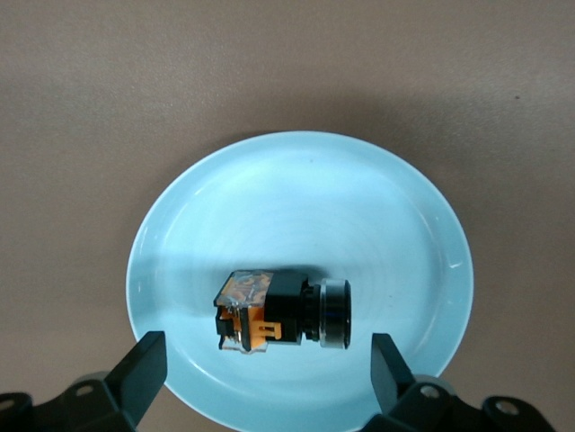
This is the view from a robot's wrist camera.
Would the gripper have to move left or right to meet the blue plate at column 318, row 202?
Answer: right
Project the fingertip-to-blue plate at column 318, row 202 vector onto the approach axis: how long is it? Measure in cm. A rough figure will do.
Answer: approximately 3 centimetres
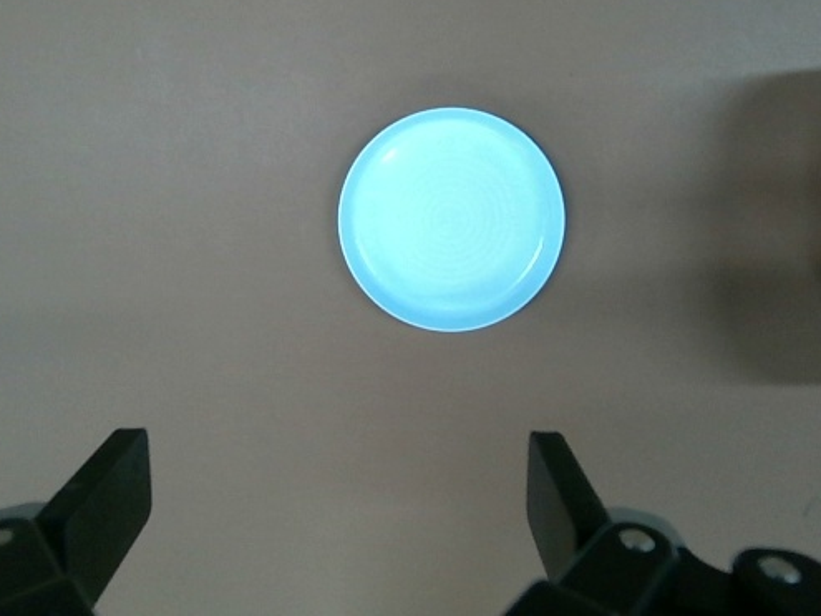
Would the gripper have to move left or right to meet the blue plate at column 451, row 201?
Answer: right
Project the fingertip-to-blue plate at column 451, row 201 vector onto the approach axis: how long is it? Measure in cm. A rough figure will do.
Answer: approximately 39 centimetres
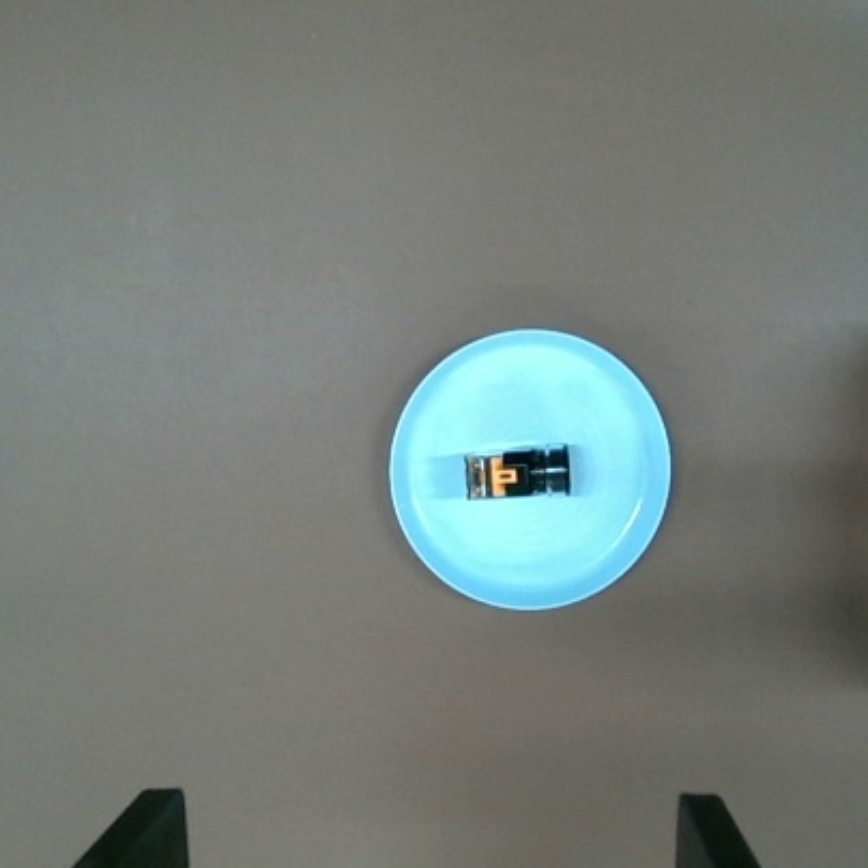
Would the gripper have to move left or right to meet the blue plate at column 523, row 387?
Answer: right
Project the fingertip-to-blue plate at column 523, row 387 vector onto the approach axis: how long is it? Measure in cm. A rough figure will do.
Answer: approximately 41 centimetres
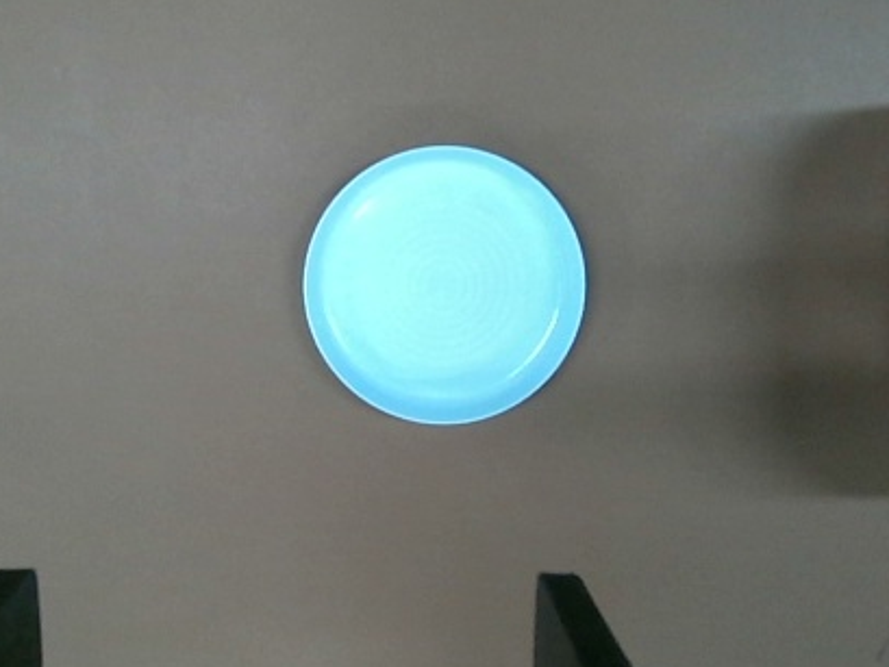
Would the gripper have to move left or right to meet the blue plate at column 446, row 259?
Answer: right
Project the fingertip-to-blue plate at column 446, row 259 vector onto the approach axis: how long is it? Measure in cm. A rough figure will do.
Answer: approximately 42 centimetres
